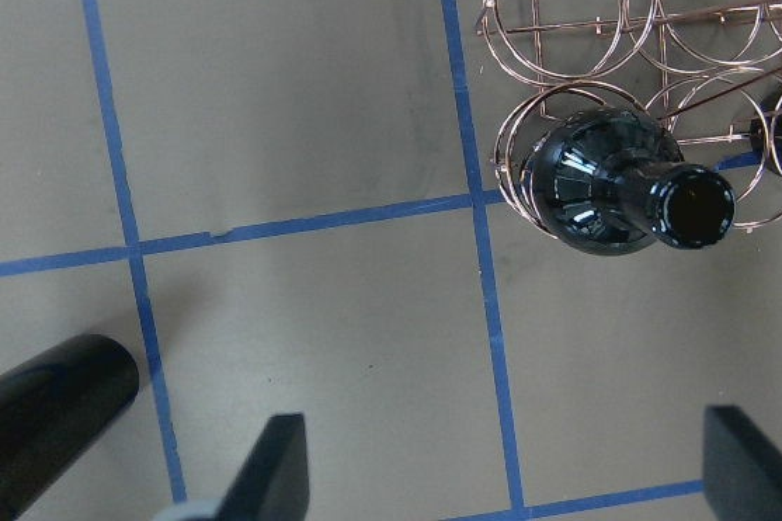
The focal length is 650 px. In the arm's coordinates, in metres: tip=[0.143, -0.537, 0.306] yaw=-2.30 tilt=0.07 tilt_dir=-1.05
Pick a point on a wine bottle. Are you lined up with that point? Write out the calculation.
Wine bottle: at (610, 184)
Where the gripper would land: (462, 253)
Error right in the image ≈ 0.055 m
Error up in the image ≈ 0.055 m
Image right, in the arm's axes = (cos(yaw), sin(yaw)) = (cos(-2.30), sin(-2.30)) = (-0.666, -0.746)
Image up, in the arm's axes = (-sin(yaw), cos(yaw)) = (0.746, -0.666)
Move = error right · image right + error up · image up = 0.055 · (-0.666, -0.746) + 0.055 · (0.746, -0.666) = (0.004, -0.078) m
Goal = tip + move = (0.143, -0.537) + (0.004, -0.078) = (0.147, -0.615) m
Distance to move = √(0.004² + (-0.078)²) = 0.078 m
Lined up (within 0.02 m)? 0.078 ≥ 0.02, so no
